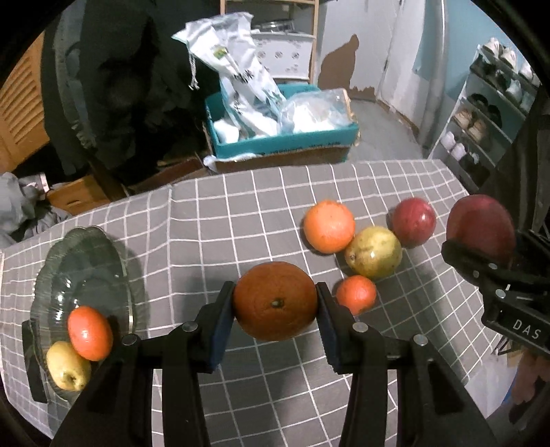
Camera-relative depth: does the small orange at column 329, row 224 move closer or farther to get to the teal box at column 339, row 137?
a: closer
b: farther
-> b
I need to know whether the small orange at column 329, row 224 is too wide for fingers that open to 3 cm. Is it?
a: No
b: Yes
-> b
To place the smaller orange fruit at column 356, row 292 at the teal box at column 339, row 137, would a person move it down or up in the picture?
a: up
b: down
-> a
Which way does the small orange at column 329, row 224 have to go in the picture to reach the smaller orange fruit at column 356, row 292? Up or down?
a: down
b: up
-> a
